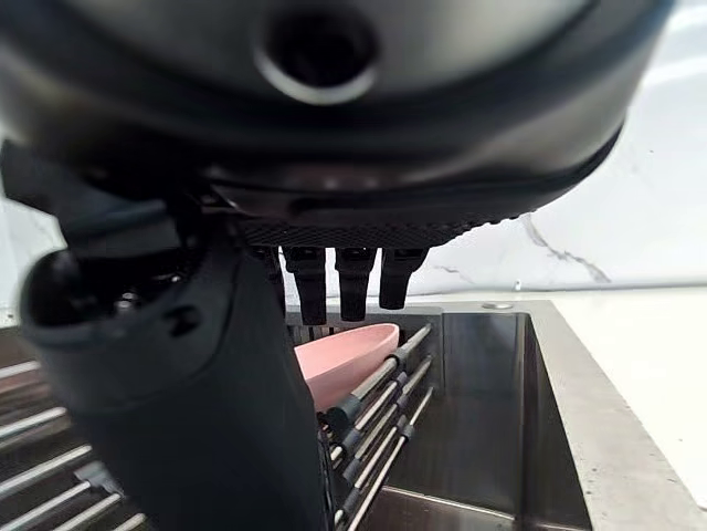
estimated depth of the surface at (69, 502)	16.5 centimetres
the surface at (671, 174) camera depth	33.2 centimetres
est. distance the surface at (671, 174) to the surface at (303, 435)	44.3 centimetres
